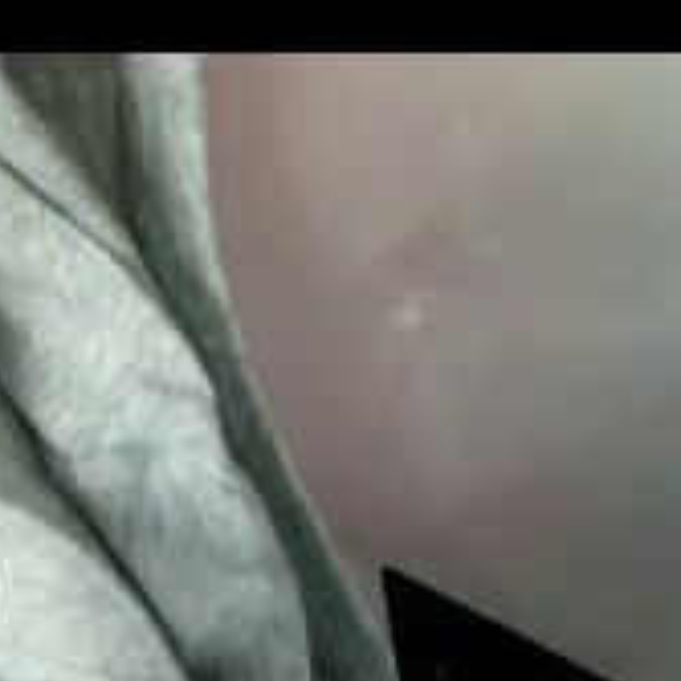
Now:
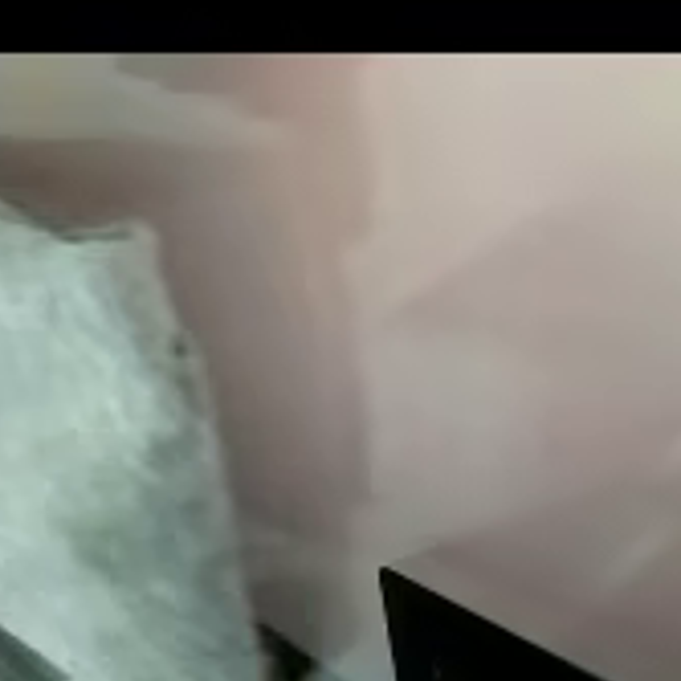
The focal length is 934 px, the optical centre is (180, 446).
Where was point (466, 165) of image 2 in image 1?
out of view
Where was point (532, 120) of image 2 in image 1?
out of view
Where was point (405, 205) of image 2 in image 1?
out of view
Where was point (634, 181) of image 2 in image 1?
out of view
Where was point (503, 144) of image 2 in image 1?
out of view
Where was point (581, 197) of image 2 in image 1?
out of view
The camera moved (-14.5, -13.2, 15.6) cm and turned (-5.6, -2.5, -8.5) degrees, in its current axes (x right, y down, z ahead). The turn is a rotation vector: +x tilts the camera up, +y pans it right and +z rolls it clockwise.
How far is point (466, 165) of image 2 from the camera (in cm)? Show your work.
In image 1: out of view, so can't triangulate
Depth by eye ≈ 11.1 cm
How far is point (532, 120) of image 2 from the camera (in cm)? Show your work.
In image 1: out of view, so can't triangulate
Depth by eye ≈ 10.2 cm
